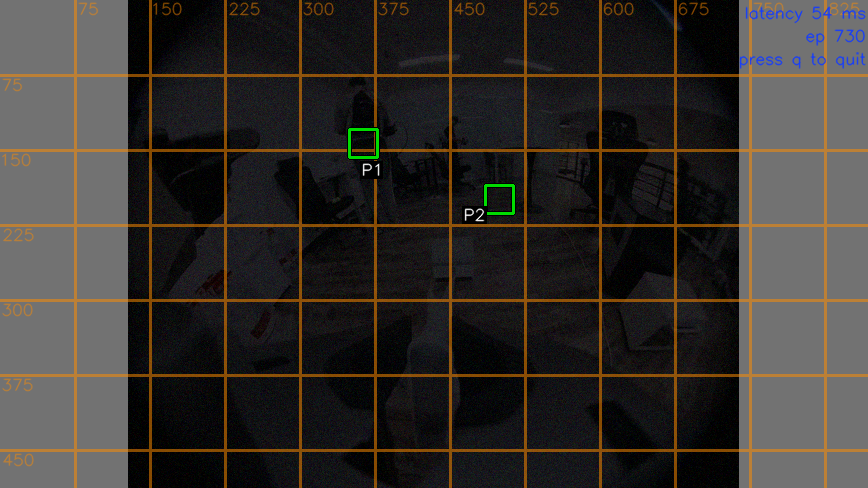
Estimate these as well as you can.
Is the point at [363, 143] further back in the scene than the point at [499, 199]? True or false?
false
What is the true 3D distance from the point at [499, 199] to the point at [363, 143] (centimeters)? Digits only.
186
